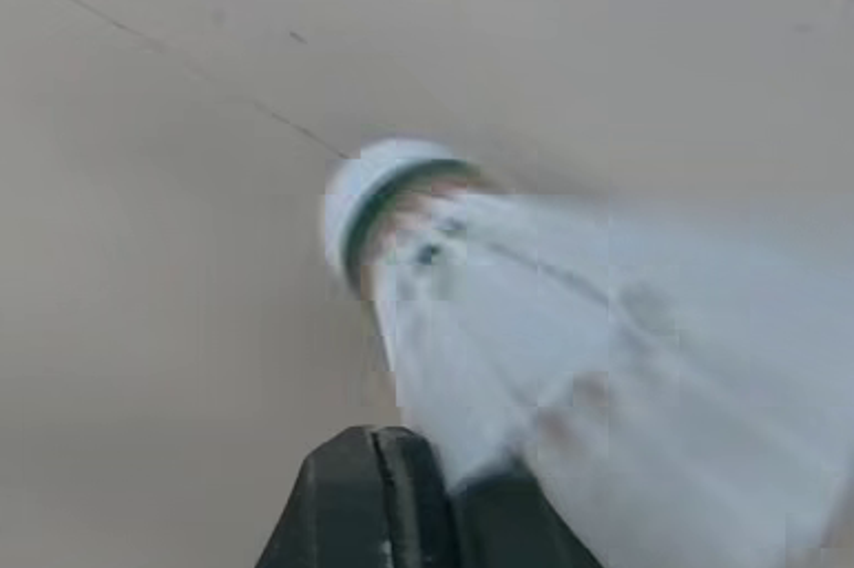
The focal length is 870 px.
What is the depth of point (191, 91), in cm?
16.7
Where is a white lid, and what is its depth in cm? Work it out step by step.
Position in the image: (357, 182)
Endpoints: (326, 248), (422, 141)
Span in pixels = sqrt((422 - 326)^2 + (248 - 141)^2) = 144 px
True span ≈ 2.0 cm
Depth = focal length * true span / span in pixels = 870 * 2.0 / 144 = 12.1 cm
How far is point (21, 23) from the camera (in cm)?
17.6
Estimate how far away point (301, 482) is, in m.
0.07
